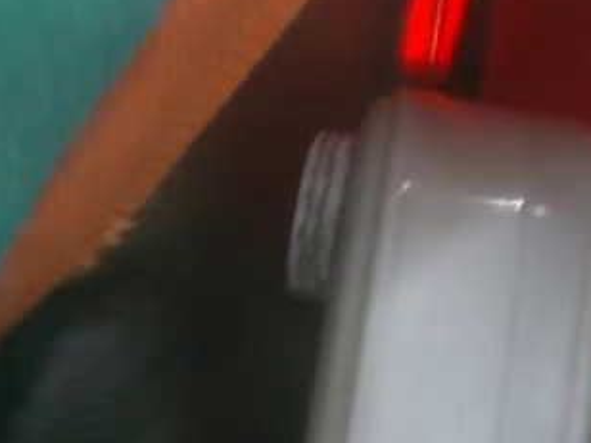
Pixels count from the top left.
Pixel x=401, y=288 appears at a camera distance of 7 centimeters.
Pixel x=269, y=338 appears at a camera distance of 11 centimeters.
Pixel x=478, y=426 appears at a camera distance of 7 centimeters.
Pixel x=56, y=359 appears at a camera distance of 7 centimeters.
Pixel x=463, y=422 appears at a camera distance of 7 centimeters.
Pixel x=96, y=183 appears at a camera distance of 6 centimeters.
Pixel x=54, y=413 is at a depth of 7 centimeters.
A straight line from pixel x=56, y=359 to pixel x=269, y=338 would be 4 centimeters long.
